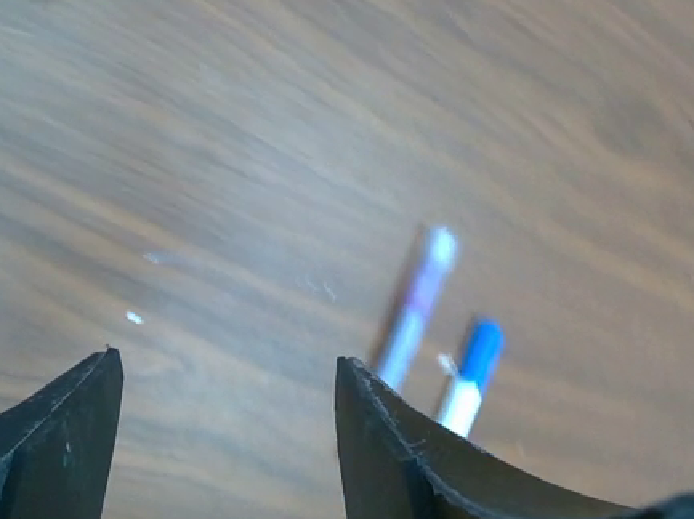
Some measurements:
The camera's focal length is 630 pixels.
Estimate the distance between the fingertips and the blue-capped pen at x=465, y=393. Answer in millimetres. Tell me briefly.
The fingertips are 187 millimeters from the blue-capped pen at x=465, y=393.
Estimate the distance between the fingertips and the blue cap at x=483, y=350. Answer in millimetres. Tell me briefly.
The fingertips are 188 millimeters from the blue cap at x=483, y=350.
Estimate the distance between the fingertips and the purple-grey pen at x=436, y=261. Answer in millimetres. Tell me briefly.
The fingertips are 161 millimeters from the purple-grey pen at x=436, y=261.
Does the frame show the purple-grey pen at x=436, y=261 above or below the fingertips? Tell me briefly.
In the frame, the purple-grey pen at x=436, y=261 is above the fingertips.
